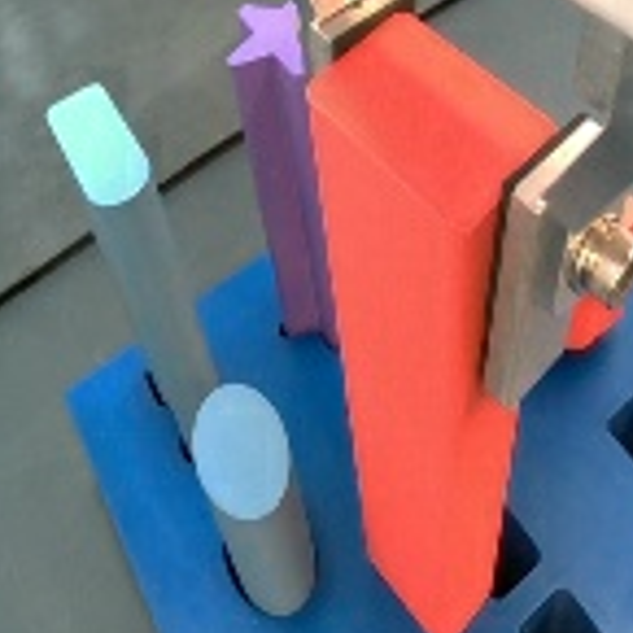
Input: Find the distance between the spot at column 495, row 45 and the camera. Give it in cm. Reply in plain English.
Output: The depth of the spot at column 495, row 45 is 50.2 cm.
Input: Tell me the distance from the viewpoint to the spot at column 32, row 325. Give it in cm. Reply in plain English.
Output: From where the picture was taken, the spot at column 32, row 325 is about 41.7 cm away.
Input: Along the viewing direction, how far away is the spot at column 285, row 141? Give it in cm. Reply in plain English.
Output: Looking through the camera, the spot at column 285, row 141 is about 26.2 cm away.
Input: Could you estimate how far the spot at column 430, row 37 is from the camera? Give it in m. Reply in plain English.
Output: Measured from the camera, the spot at column 430, row 37 is 0.137 m away.
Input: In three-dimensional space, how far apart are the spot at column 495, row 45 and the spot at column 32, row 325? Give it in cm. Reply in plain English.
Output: The Euclidean distance from the spot at column 495, row 45 to the spot at column 32, row 325 measures 34.1 cm.
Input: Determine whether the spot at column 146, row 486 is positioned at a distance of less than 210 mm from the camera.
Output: no
